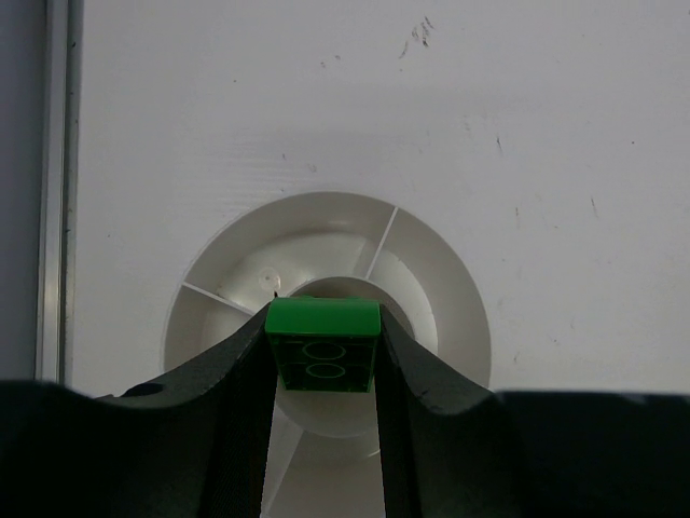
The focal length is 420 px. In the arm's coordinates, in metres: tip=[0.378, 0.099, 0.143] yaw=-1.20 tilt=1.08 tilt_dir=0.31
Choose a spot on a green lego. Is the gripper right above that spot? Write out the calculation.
Green lego: pixel (325, 339)
Going straight down, the gripper lands at: (326, 311)
Gap right in the picture ≈ -0.002 m
Gap up in the picture ≈ -0.010 m
Picture right, in the arm's axes = (cos(yaw), sin(yaw)) = (cos(-1.20), sin(-1.20)) = (0.362, -0.932)
Picture up, in the arm's axes = (-sin(yaw), cos(yaw)) = (0.932, 0.362)
Move = gap right · picture right + gap up · picture up = -0.002 · (0.362, -0.932) + (-0.010) · (0.932, 0.362) = (-0.010, -0.002) m
Target = tip + move = (0.378, 0.099) + (-0.010, -0.002) = (0.368, 0.097) m
Length of the move = √((-0.010)² + (-0.002)²) = 0.010 m
Lined up (within 0.02 m)? 0.010 < 0.02, so yes
